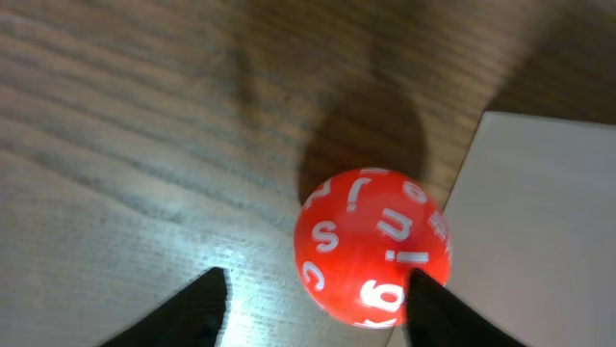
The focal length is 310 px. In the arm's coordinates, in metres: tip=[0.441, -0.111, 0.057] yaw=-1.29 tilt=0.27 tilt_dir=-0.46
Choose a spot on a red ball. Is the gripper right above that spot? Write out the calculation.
Red ball: at (372, 232)
Spot straight below the gripper: (297, 253)
Error right in the picture ≈ 0.024 m
Error up in the picture ≈ 0.013 m
Picture right, in the arm's axes = (cos(yaw), sin(yaw)) = (cos(-1.29), sin(-1.29)) = (0.277, -0.961)
Picture up, in the arm's axes = (-sin(yaw), cos(yaw)) = (0.961, 0.277)
Move = error right · picture right + error up · picture up = 0.024 · (0.277, -0.961) + 0.013 · (0.961, 0.277) = (0.019, -0.019) m
New position = tip + move = (0.441, -0.111) + (0.019, -0.019) = (0.460, -0.130) m
Length of the move = √(0.019² + (-0.019)²) = 0.027 m
Lined up (within 0.02 m)? 0.027 ≥ 0.02, so no
